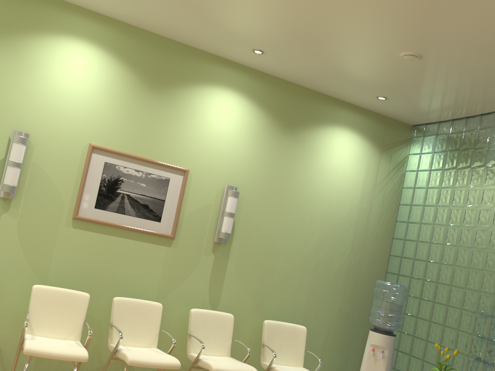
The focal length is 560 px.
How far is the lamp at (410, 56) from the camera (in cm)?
460.2
